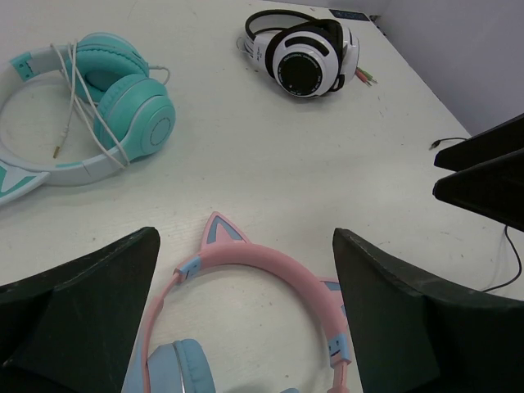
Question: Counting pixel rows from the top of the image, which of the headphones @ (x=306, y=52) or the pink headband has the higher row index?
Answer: The pink headband

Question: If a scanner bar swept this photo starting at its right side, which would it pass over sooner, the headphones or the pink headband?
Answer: The headphones

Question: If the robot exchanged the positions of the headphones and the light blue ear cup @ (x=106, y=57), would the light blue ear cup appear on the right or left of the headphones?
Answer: Right

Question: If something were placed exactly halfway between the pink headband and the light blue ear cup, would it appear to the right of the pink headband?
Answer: No

